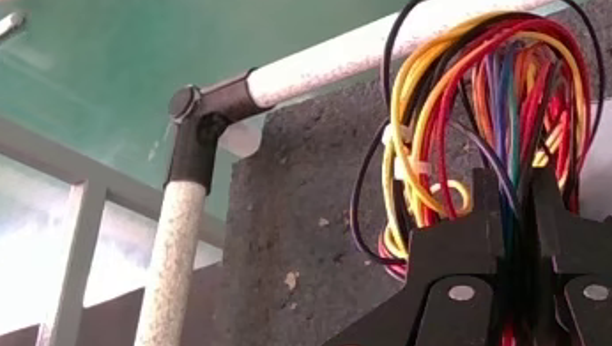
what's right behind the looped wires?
a dark grey panel and a white pipe
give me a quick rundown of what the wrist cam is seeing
A bundle of multicolored wires loops up above the black gripper parts at the lower right. Behind it are a dark, rough-looking panel and speckled white pipes joined by a black corner connector. The upper left background is greenish, with a pale frame and a bright area below it.
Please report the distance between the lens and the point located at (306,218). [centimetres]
57.7
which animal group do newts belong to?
Newts are amphibians.
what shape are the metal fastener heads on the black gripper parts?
round, look oval from this angle
